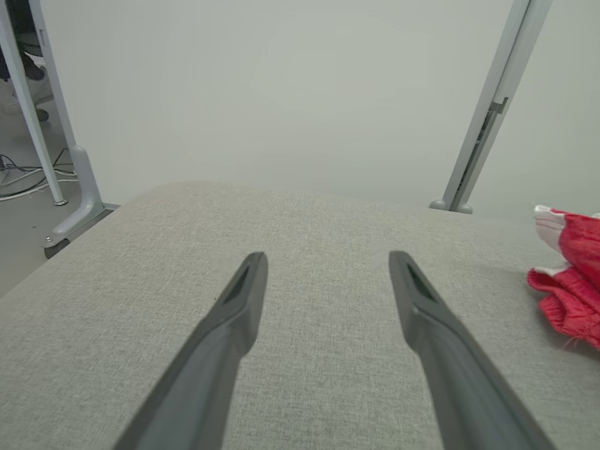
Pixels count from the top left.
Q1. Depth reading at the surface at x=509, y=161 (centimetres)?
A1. The distance between the lens and the surface at x=509, y=161 is 67.5 cm.

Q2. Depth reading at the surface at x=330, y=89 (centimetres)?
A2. The distance between the lens and the surface at x=330, y=89 is 66.9 cm.

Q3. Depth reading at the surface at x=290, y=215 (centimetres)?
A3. The distance between the lens and the surface at x=290, y=215 is 39.0 cm.

